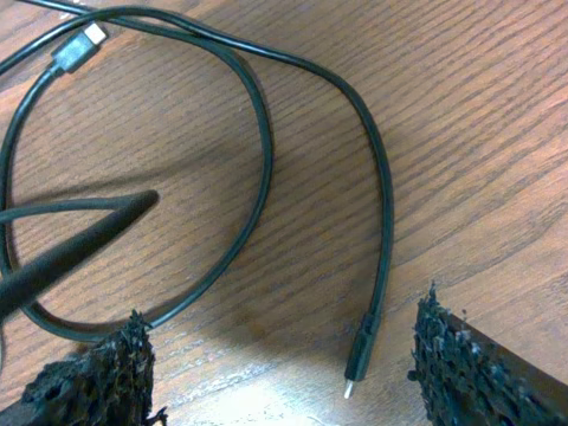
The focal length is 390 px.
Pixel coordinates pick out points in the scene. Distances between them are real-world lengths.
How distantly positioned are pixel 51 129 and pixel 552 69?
0.229 meters

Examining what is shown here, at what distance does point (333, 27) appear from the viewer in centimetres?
17.9

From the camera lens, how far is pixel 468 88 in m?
0.165

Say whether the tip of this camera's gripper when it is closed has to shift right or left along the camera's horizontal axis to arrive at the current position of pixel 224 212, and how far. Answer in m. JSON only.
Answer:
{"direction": "left", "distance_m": 0.023}

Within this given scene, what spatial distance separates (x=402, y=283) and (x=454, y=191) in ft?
0.142

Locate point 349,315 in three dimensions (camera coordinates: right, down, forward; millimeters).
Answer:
(26, 40, 152)

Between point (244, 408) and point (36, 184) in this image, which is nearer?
point (244, 408)

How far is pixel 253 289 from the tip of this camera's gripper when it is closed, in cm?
6.4

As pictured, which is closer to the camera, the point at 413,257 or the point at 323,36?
the point at 413,257

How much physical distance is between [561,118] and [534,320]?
0.269ft

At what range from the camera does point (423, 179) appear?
0.159 meters

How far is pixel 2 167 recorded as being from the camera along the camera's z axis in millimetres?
181

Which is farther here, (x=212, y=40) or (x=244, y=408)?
(x=212, y=40)

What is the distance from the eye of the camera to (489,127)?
16.1cm

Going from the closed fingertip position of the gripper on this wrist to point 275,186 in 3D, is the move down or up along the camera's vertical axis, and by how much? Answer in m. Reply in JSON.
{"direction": "up", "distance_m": 0.046}

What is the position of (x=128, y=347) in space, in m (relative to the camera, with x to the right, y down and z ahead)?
(-0.034, 0.030, 0.083)

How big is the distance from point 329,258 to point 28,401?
114mm

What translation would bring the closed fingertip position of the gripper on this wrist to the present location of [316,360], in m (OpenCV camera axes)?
(0.015, 0.023, 0.055)

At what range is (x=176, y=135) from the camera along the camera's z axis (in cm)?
17.6

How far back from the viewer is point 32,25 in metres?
0.198

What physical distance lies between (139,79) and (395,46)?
0.399ft

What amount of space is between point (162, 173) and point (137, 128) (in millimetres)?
27

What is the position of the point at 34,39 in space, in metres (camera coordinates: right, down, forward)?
(-0.128, -0.089, 0.192)

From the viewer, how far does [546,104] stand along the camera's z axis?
16.0 centimetres

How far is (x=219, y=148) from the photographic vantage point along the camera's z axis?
0.172 meters
